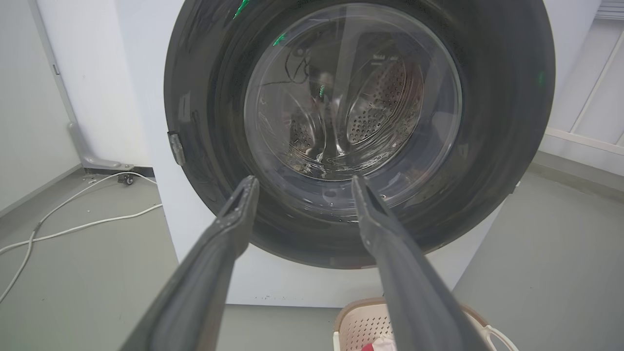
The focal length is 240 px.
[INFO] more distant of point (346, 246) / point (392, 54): Point (346, 246)
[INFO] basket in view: Yes
